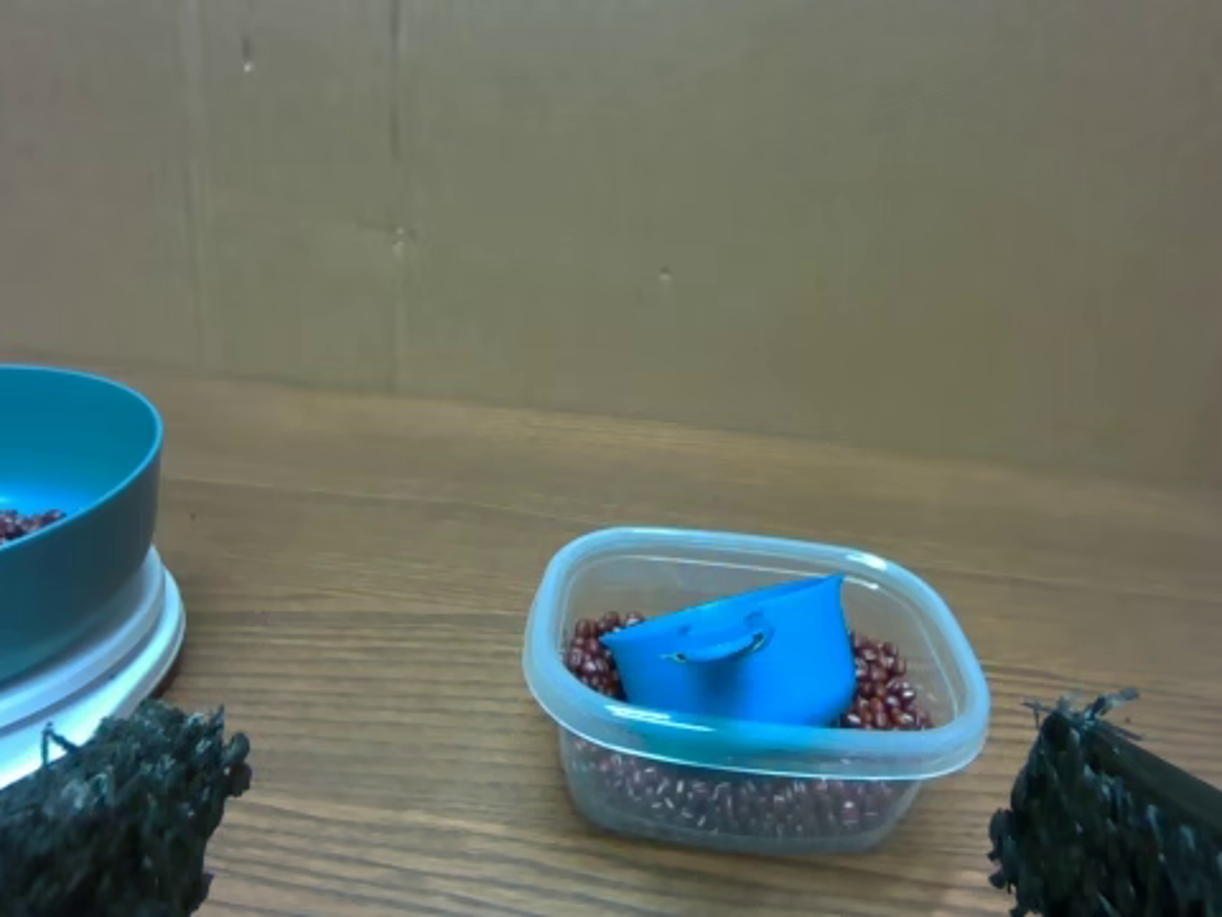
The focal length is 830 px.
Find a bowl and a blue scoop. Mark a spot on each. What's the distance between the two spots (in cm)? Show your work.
Bowl: at (724, 785), depth: about 26.9 cm
Blue scoop: at (742, 658), depth: about 26.1 cm
Difference across the image: about 4.4 cm
Depth difference = 26.9 - 26.1 = 0.8 cm
Straight-line distance = sqrt(difference across the image^2 + depth difference^2) = sqrt(4.4^2 + 0.8^2) = 4.5 cm
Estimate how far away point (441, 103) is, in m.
0.543
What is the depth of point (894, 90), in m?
0.541
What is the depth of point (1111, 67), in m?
0.534
